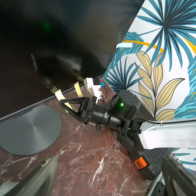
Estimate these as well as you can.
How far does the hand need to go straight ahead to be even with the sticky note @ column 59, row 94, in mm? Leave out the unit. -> 247
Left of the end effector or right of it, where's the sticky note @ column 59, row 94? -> left
